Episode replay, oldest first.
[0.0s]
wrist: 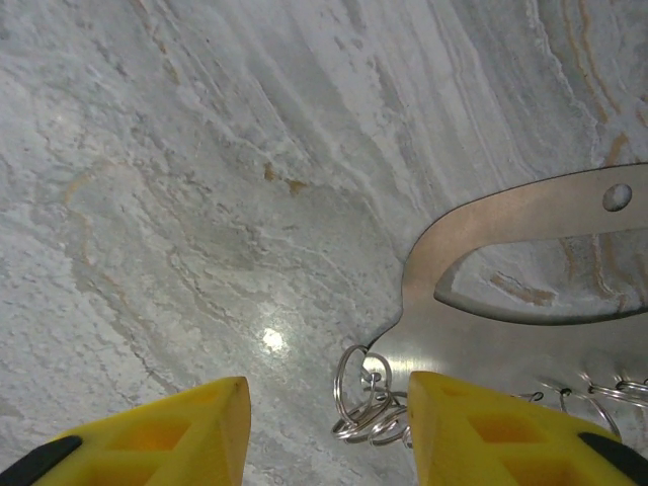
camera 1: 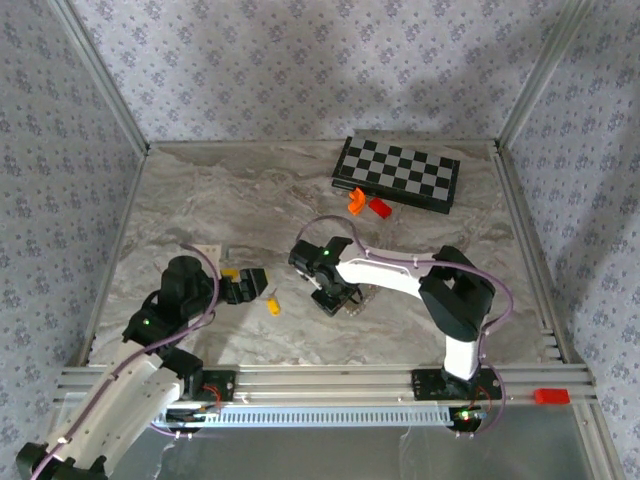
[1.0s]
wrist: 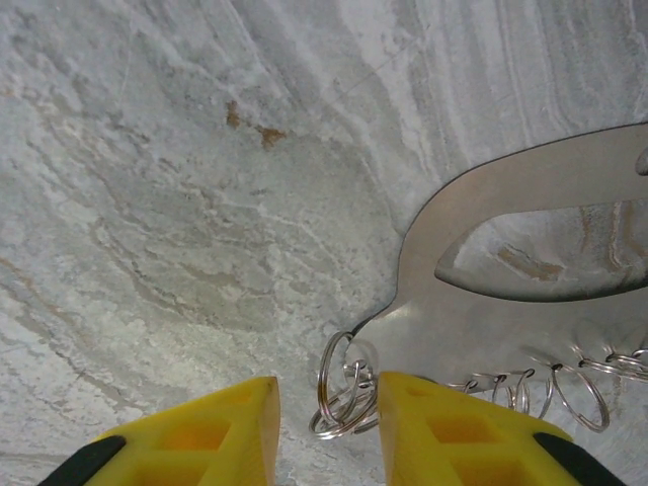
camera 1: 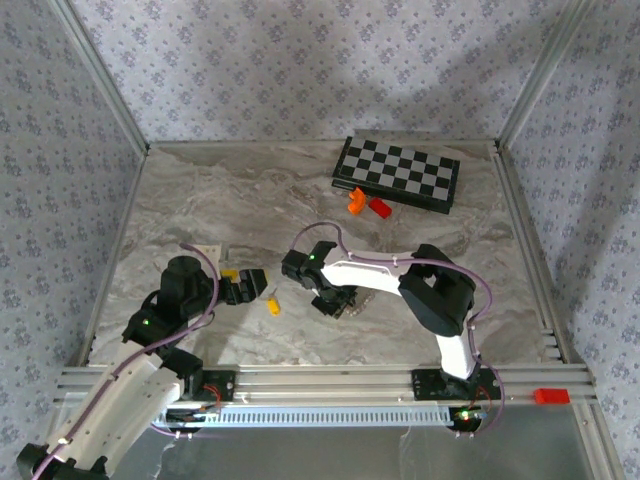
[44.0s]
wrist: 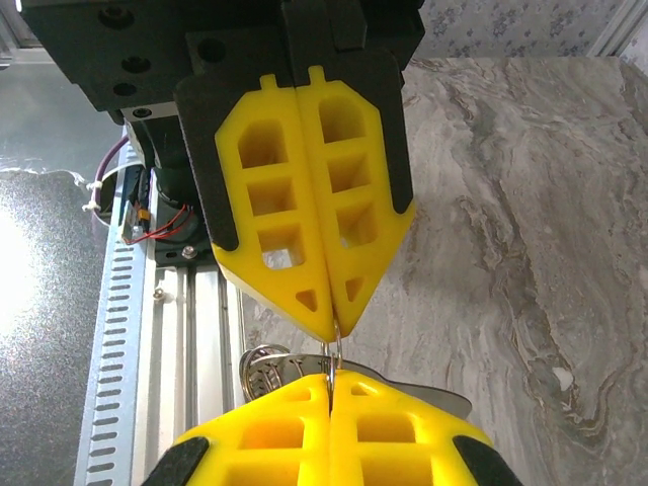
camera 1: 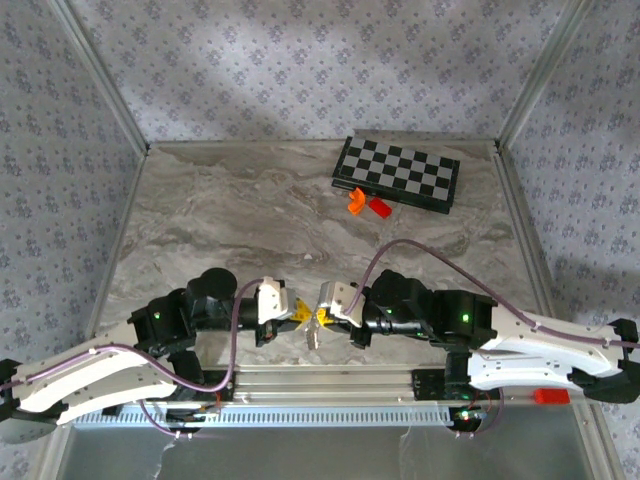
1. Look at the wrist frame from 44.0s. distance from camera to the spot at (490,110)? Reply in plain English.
589 mm, roughly.
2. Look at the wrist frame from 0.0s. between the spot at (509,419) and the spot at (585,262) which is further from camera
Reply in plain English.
It's the spot at (585,262).
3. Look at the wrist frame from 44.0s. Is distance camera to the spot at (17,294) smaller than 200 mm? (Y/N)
N
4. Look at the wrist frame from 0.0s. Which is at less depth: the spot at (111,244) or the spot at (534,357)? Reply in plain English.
The spot at (111,244), it seems.
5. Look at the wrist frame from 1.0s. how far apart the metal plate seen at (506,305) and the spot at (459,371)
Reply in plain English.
About 29 mm apart.
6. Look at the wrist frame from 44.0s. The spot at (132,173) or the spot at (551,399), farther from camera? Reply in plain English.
The spot at (132,173) sits farther back.
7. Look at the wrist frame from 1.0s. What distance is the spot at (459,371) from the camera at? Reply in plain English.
That's 126 mm.
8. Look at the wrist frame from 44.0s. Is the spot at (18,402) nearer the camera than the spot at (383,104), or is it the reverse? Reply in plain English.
The spot at (383,104) is closest.
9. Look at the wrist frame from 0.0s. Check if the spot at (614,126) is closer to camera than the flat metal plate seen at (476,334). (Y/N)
Y
